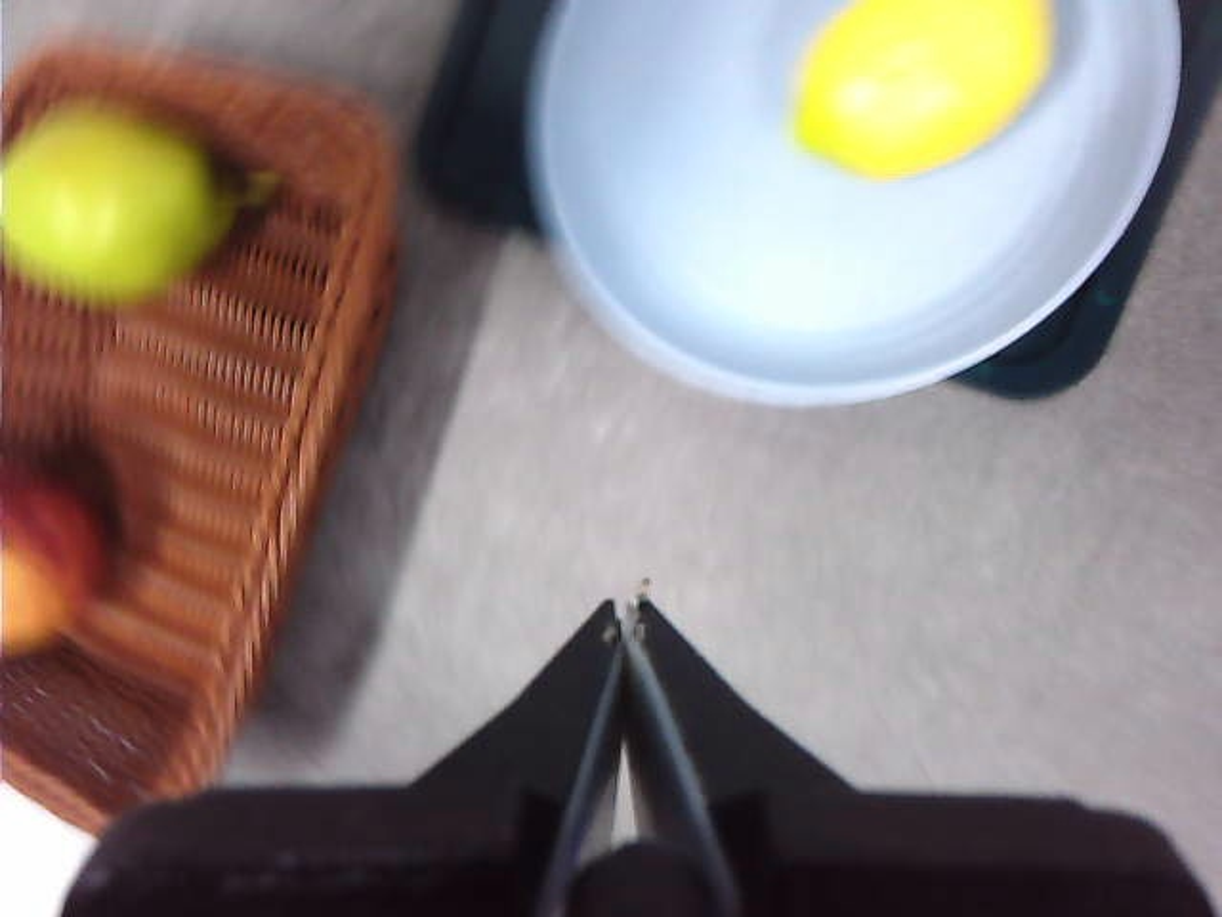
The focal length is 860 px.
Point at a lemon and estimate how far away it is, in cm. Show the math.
Position in the image: (909, 85)
Opposite edges: (799, 89), (1037, 89)
Size in pixels = 1037 - 799 = 238 px
Real size ~ 6.8 cm
Distance = focal length * real size / size in pixels = 860 * 6.8 / 238 = 24.6 cm
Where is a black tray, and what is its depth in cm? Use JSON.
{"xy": [472, 128], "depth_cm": 34.3}
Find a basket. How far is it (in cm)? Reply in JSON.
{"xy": [197, 405], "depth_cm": 37.3}
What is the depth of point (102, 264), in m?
0.322
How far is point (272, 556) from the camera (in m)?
0.300
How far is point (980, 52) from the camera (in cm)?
23.6
